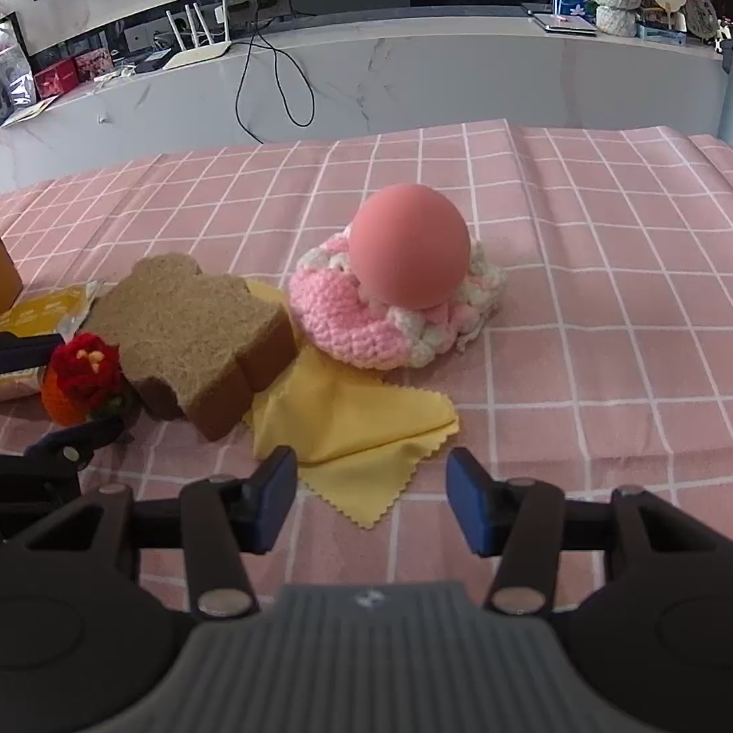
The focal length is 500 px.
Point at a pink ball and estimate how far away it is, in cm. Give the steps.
Position in the image: (407, 234)
Endpoints: (409, 184), (409, 308)
Size in the image = 308 − 184 = 124 px
Actual size ≈ 5.2 cm
Depth = focal length × actual size ÷ size in the image = 500 × 5.2 ÷ 124 = 21.0 cm
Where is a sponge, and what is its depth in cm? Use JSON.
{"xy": [199, 343], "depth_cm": 21.4}
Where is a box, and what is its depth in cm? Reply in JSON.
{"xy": [58, 77], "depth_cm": 134.3}
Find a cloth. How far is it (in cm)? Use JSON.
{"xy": [359, 433], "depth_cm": 20.2}
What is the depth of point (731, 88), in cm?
92.3
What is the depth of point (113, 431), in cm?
20.4
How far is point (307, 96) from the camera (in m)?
1.23
